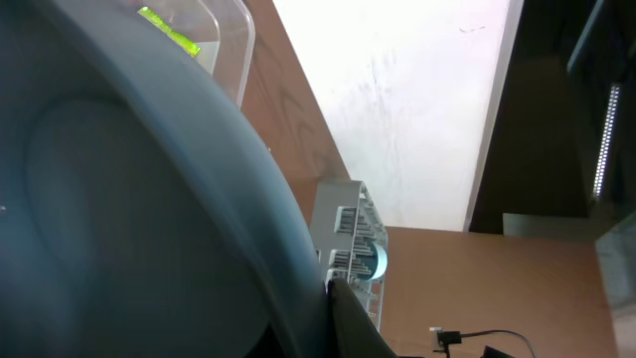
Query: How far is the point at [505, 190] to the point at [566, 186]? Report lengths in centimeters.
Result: 19.5
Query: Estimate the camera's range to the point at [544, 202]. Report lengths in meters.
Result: 1.140
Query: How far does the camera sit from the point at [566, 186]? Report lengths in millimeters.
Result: 1050
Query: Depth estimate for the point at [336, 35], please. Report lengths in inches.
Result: 22.2
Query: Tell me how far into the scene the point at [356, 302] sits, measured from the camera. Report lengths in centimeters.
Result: 7.5
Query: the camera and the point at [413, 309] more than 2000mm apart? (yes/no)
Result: No.
